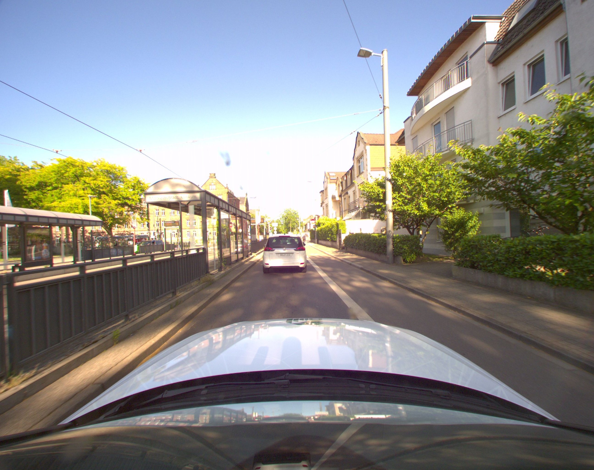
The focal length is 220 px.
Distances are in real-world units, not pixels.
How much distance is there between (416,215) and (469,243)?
4420 millimetres

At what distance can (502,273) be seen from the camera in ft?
16.7

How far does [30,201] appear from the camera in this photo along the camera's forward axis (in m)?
26.5

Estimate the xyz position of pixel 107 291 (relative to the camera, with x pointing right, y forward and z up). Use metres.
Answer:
(-2.67, 3.07, -0.79)

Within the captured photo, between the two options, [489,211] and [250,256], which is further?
[250,256]

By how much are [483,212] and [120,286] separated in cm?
1325

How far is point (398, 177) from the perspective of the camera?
980 cm

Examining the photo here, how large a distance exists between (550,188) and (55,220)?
762 inches

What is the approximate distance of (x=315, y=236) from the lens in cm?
4021

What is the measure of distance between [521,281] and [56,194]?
4276 cm

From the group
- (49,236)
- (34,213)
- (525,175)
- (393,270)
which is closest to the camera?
(525,175)

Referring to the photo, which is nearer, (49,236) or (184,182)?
(184,182)

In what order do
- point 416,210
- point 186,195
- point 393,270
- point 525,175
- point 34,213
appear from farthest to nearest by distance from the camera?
point 34,213 > point 416,210 > point 393,270 > point 186,195 > point 525,175

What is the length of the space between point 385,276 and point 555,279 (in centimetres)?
396

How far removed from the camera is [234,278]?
7487mm

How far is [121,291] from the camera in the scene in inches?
132

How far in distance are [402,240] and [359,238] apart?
4917 millimetres

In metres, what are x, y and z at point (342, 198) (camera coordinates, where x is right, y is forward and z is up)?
(7.24, 38.54, 6.07)

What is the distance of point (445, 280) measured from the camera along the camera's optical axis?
245 inches

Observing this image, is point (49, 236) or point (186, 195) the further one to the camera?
point (49, 236)

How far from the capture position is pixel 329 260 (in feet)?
44.1

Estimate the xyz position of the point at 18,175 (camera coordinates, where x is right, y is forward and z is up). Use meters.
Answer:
(-36.13, 28.40, 7.33)

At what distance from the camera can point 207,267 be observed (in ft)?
22.5
